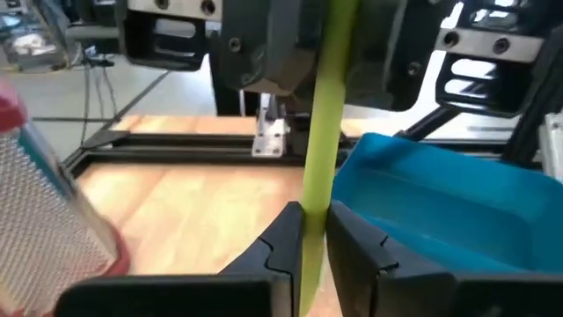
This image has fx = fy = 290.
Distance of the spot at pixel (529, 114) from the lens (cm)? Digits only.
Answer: 41.5
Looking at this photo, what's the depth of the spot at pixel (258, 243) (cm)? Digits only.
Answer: 7.2
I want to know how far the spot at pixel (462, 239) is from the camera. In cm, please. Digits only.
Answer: 36.1
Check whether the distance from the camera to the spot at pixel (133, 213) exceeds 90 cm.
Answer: no
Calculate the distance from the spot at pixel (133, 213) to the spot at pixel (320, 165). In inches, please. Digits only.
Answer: 14.6
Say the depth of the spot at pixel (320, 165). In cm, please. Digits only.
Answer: 9.3
